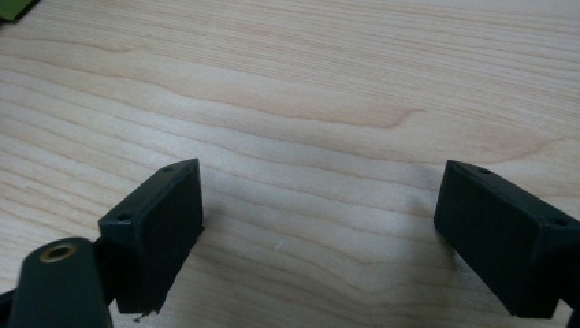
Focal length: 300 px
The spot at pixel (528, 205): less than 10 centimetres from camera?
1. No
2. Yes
2

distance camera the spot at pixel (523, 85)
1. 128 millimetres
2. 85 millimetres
1

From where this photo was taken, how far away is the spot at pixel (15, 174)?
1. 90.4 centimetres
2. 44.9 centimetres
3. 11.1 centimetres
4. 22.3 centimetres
3

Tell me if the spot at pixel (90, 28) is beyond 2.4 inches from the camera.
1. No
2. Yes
2

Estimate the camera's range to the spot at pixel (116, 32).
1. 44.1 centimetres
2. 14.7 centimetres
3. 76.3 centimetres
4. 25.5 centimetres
2

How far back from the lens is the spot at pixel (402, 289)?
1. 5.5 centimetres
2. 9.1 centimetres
2

